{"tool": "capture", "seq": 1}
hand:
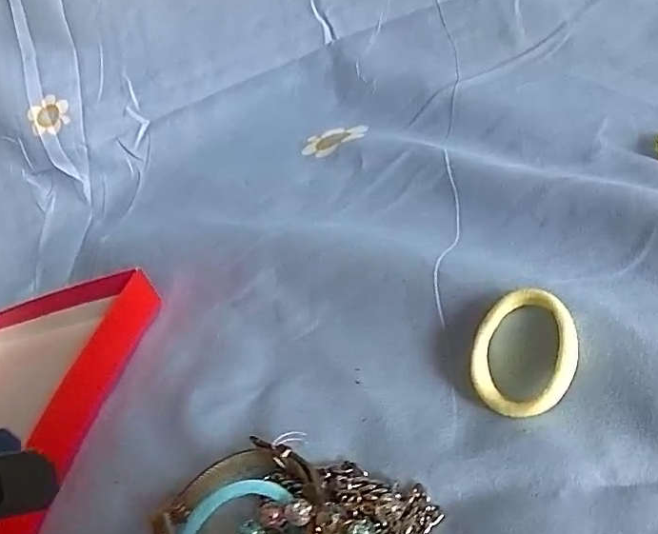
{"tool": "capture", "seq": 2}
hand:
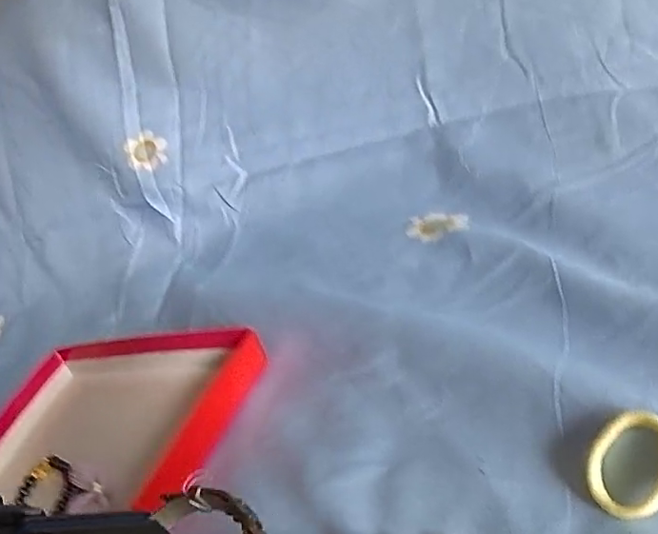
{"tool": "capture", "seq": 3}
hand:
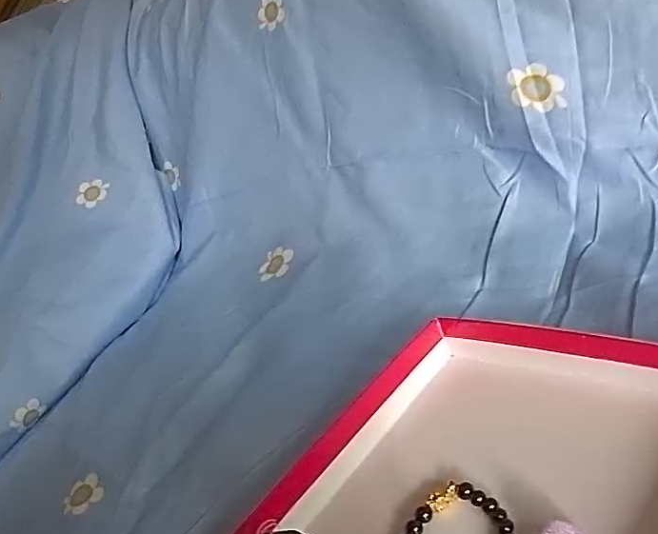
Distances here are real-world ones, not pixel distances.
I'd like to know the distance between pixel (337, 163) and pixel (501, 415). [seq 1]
About 22.4 cm
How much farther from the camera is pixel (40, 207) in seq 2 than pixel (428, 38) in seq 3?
15.6 cm
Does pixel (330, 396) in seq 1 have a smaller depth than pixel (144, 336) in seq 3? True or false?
True
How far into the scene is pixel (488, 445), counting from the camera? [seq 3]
About 27.3 cm
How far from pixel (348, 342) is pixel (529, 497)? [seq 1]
About 10.0 cm
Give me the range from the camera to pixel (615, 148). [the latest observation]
About 41.2 cm
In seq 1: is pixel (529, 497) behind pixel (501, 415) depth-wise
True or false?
False
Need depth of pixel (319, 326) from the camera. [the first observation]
About 24.1 cm
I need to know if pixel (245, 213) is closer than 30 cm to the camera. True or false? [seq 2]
False
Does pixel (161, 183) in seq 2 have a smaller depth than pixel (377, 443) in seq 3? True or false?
False
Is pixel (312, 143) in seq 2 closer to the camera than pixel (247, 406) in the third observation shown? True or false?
False
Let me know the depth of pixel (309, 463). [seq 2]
About 26.7 cm
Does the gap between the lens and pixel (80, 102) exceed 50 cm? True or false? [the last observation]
True
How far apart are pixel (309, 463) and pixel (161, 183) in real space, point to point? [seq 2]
About 39.4 cm
